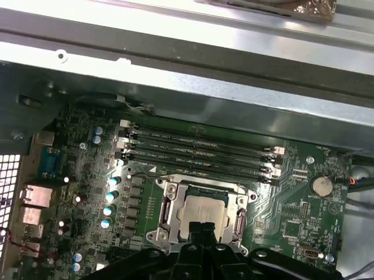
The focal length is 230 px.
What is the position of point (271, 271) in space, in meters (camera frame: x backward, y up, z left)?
(-0.101, -0.057, -0.037)

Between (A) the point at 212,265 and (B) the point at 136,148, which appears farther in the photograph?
(B) the point at 136,148

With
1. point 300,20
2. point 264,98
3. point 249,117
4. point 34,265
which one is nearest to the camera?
point 264,98

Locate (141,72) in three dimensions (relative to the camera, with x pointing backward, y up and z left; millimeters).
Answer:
(-84, 25, 16)

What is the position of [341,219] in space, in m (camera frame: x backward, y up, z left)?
(-0.233, -0.079, -0.158)

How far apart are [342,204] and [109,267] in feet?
0.772

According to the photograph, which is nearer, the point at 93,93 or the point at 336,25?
the point at 93,93

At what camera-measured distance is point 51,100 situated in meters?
0.174

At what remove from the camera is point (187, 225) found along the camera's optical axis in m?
0.221

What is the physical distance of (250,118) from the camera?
6.87 inches

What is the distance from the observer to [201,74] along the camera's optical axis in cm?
8.4

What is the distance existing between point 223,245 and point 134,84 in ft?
0.290

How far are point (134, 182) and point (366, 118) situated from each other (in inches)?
7.38

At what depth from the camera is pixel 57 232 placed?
0.710ft

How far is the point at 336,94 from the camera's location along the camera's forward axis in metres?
0.085

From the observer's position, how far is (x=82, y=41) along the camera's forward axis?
0.083m

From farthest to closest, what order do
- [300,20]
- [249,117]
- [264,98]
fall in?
[300,20], [249,117], [264,98]

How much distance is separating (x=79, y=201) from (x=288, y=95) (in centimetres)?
21.6

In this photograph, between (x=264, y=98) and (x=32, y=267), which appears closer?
(x=264, y=98)

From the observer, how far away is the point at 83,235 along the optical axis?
0.746ft

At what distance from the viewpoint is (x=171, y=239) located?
0.729 ft

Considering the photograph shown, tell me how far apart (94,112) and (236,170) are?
15.3cm

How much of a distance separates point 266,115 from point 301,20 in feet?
0.596
